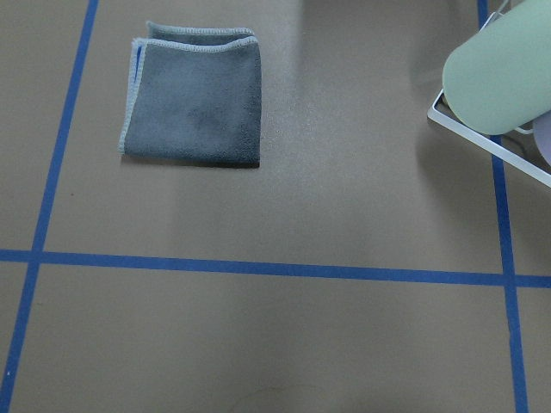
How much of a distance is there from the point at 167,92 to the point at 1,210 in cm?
17.8

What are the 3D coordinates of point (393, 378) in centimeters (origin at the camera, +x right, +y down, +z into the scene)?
(9.1, 13.6, 31.2)

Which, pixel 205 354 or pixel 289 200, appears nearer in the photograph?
pixel 205 354

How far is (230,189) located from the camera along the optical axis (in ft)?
1.16

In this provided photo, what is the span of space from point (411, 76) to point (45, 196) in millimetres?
355

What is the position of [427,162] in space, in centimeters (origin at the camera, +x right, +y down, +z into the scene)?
(13.6, -3.9, 35.9)

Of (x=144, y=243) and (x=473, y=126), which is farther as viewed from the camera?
(x=144, y=243)

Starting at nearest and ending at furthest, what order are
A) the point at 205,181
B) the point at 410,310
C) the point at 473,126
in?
the point at 473,126
the point at 410,310
the point at 205,181

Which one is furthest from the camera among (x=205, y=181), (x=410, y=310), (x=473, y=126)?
(x=205, y=181)

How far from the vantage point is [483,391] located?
0.31 metres

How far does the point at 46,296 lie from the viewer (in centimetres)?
32.8

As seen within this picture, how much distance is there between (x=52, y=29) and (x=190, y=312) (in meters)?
0.31

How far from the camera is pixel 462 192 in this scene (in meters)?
0.35

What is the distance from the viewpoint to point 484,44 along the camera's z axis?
10.71 inches

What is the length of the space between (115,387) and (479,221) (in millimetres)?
329

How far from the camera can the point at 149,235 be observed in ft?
1.12

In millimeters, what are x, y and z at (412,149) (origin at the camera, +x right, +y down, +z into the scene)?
(124, -51, 363)

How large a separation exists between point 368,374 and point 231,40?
32.0 cm

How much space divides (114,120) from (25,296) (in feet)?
0.56

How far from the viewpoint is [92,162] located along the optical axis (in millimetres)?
359

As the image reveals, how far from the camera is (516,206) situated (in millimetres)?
348

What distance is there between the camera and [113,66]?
0.39 m
